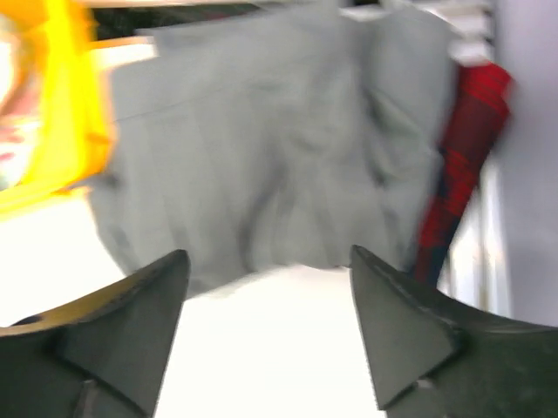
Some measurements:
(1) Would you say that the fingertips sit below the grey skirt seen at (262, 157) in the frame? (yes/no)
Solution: yes
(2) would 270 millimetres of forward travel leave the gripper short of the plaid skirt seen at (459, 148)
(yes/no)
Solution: no
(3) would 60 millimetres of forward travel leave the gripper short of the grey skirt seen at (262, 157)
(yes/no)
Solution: yes
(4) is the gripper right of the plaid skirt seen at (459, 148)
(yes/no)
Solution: no
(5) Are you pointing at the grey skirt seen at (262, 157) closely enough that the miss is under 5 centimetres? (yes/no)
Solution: yes
